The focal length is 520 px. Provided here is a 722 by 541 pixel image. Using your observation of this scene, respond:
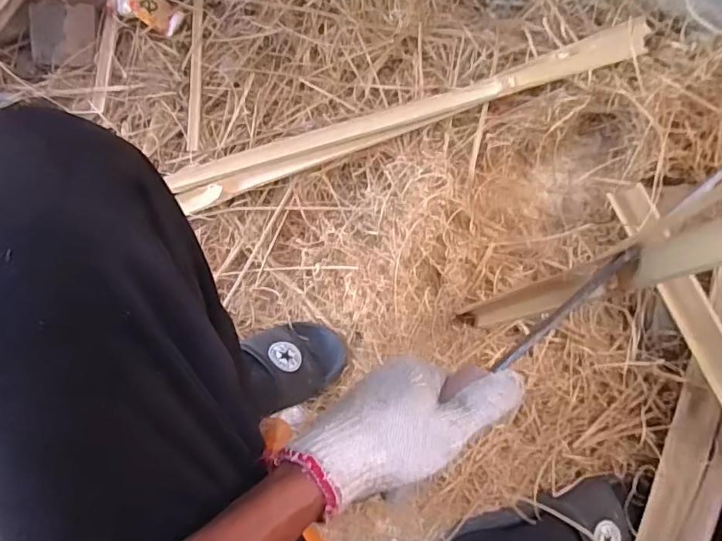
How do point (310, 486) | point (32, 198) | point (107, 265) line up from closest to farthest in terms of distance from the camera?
point (32, 198)
point (107, 265)
point (310, 486)

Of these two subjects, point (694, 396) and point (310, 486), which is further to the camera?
point (694, 396)

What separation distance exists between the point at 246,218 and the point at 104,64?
338 mm

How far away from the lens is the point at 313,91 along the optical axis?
0.773 meters

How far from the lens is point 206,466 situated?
282mm

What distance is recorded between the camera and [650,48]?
2.433 feet

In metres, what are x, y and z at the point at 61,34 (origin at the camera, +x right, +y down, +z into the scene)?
(-0.457, -0.360, 0.743)

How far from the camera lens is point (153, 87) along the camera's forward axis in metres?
0.749

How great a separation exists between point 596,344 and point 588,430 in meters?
0.107

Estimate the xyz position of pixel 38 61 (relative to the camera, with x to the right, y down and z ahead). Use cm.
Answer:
(-49.5, -32.1, 74.5)

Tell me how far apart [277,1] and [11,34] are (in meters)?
0.412

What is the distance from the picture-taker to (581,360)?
26.98 inches

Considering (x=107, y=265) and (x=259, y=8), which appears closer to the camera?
(x=107, y=265)

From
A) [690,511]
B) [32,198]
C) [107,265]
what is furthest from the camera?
[690,511]

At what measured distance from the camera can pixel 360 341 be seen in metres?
0.712

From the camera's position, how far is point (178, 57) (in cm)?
78.2

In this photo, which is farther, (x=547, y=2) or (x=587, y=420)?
(x=547, y=2)

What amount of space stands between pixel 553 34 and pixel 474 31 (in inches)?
4.39

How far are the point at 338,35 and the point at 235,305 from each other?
0.432 metres

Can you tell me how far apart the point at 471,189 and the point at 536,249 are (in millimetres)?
119

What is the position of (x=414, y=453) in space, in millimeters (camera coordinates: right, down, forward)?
(30, 108, 319)

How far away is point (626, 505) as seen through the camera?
26.10 inches

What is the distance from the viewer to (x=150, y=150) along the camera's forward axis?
0.735m
